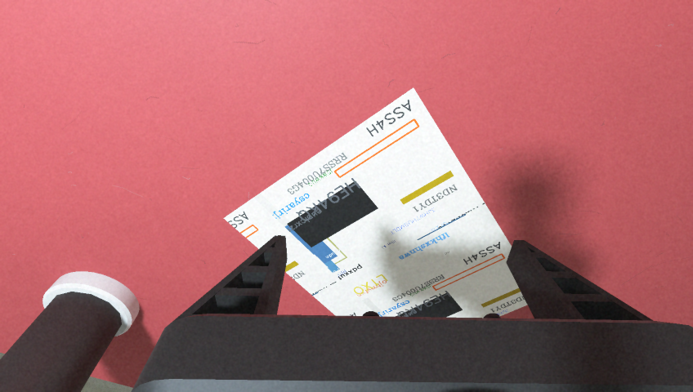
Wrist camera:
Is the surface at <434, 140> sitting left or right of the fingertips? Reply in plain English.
right

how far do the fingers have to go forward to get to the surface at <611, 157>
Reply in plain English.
About 15.7 cm along the axis.

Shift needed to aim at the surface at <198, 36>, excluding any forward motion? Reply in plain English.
12.8 cm left and 6.8 cm up to line up with the surface at <198, 36>.

